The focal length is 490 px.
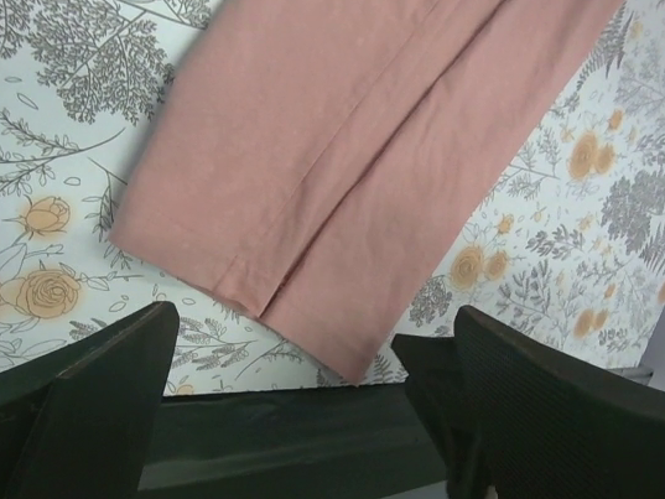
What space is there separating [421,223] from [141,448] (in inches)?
10.92

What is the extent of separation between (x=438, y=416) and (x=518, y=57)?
26.6cm

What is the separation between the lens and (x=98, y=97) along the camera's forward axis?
22.1cm

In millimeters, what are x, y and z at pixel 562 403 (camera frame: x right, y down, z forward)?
(39, 26, 84)

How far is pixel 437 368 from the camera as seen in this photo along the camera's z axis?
31.5 cm

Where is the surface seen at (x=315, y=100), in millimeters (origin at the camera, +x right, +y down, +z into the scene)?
(-10, -87, 286)

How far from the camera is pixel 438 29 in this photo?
317mm

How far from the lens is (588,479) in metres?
0.075

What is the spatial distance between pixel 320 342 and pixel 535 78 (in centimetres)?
26.4

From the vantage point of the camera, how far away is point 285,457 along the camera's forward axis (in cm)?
36.6

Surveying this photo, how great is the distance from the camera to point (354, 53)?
0.291m

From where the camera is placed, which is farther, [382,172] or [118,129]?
[382,172]

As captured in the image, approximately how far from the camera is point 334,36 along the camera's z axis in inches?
11.01

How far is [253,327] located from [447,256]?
6.95 inches

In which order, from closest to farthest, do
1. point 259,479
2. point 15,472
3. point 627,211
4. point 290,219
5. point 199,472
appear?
point 15,472 < point 290,219 < point 199,472 < point 259,479 < point 627,211

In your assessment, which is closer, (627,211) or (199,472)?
(199,472)

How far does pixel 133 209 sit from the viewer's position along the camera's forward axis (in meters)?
0.235

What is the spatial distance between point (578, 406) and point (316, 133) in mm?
240

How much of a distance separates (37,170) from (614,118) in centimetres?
50.1

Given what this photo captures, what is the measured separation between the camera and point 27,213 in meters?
0.218

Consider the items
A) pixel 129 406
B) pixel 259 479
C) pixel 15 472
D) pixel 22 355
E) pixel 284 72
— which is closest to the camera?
pixel 15 472

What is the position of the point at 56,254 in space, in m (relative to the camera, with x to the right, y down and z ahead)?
(-0.134, 0.002, 0.230)

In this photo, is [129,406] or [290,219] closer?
[129,406]
